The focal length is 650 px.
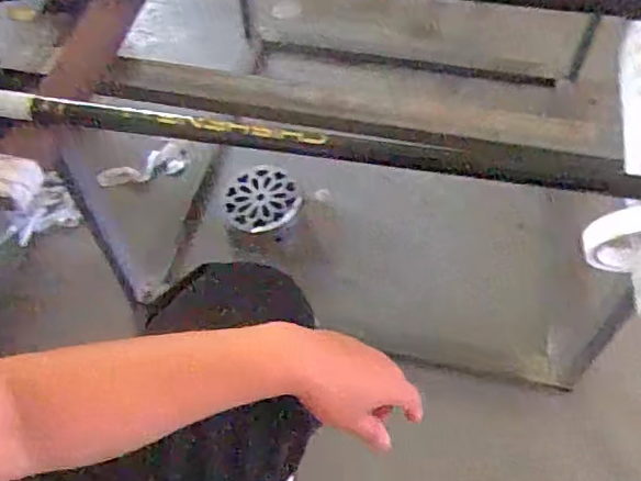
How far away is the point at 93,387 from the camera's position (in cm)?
44.9

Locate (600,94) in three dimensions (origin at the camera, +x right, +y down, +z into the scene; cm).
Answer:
(54.0, -28.0, 124.6)

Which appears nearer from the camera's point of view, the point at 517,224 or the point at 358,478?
the point at 358,478

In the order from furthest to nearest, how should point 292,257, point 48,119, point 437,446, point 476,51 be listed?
point 476,51
point 292,257
point 437,446
point 48,119

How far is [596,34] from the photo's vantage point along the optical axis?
123.0cm

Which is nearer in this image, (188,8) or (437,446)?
(437,446)

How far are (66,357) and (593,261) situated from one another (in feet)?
1.37

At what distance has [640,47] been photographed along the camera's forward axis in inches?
22.91

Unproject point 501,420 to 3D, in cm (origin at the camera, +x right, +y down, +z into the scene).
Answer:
(26.3, 26.1, 94.2)

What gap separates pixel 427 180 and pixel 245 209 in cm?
30.7

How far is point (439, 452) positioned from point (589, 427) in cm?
21.5

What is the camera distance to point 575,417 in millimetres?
919

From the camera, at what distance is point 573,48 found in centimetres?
129.8

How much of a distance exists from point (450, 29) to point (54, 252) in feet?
2.99

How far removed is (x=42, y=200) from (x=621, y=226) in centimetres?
93.4

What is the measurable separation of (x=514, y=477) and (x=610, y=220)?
1.883 ft

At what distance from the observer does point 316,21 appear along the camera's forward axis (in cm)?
137.9

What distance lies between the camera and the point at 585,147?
0.56 m

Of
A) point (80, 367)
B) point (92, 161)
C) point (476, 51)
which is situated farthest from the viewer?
point (476, 51)

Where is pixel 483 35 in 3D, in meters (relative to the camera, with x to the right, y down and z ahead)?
(0.342, -0.430, 1.359)

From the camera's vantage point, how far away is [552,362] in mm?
949

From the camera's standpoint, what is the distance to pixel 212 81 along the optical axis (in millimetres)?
617

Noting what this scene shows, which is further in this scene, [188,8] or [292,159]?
[188,8]
